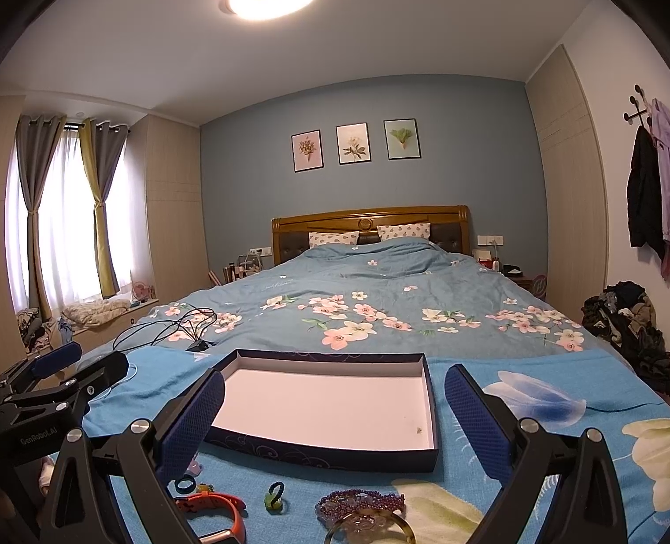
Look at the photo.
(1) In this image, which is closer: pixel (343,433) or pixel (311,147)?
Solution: pixel (343,433)
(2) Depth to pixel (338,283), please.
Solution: 1146 mm
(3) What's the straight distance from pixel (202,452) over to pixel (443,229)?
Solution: 2234 mm
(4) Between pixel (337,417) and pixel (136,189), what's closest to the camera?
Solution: pixel (337,417)
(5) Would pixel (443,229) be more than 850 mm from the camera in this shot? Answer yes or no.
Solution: yes
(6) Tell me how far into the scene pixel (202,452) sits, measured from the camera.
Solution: 214 mm
